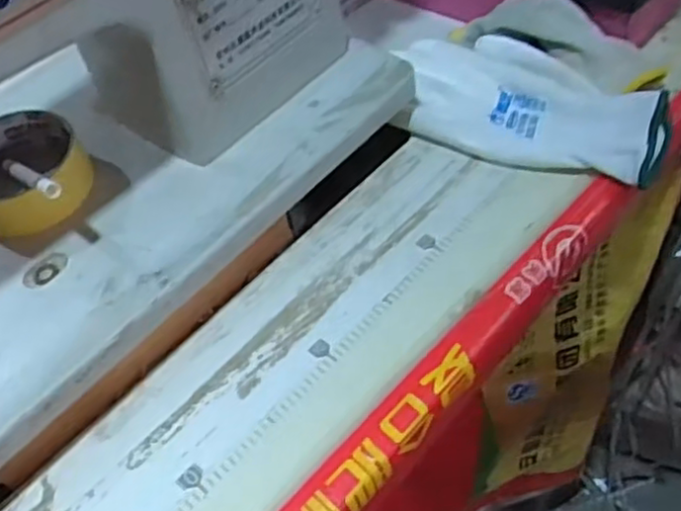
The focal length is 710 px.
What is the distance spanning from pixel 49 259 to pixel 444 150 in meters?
0.27

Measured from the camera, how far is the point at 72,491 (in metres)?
0.38

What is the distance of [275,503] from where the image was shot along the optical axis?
363mm

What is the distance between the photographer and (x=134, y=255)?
40.6 cm

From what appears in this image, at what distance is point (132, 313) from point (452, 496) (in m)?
0.45

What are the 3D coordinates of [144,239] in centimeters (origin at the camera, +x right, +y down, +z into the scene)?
(-11.3, -0.9, 41.2)

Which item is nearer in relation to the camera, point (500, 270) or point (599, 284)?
point (500, 270)

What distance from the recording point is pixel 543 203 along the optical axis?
0.47m

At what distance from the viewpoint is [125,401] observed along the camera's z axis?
41.4 cm

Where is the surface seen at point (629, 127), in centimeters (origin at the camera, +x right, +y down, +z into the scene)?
(18.8, -8.3, 46.4)

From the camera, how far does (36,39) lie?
333 millimetres

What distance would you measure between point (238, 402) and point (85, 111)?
0.24 meters

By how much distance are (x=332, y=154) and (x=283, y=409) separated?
159 mm

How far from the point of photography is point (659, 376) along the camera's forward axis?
0.81 m

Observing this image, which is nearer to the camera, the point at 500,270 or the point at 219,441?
the point at 219,441

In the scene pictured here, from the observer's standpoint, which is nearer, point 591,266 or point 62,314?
point 62,314

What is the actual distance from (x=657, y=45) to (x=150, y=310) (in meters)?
0.43

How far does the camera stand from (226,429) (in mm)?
394

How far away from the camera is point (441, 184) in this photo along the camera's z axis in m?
0.49

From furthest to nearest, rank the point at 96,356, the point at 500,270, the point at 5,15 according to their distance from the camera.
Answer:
the point at 500,270 → the point at 96,356 → the point at 5,15

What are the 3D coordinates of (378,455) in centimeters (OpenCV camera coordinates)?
(1.9, 10.4, 36.9)

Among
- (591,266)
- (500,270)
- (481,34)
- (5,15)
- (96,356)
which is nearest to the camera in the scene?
(5,15)

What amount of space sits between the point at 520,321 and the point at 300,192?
154mm
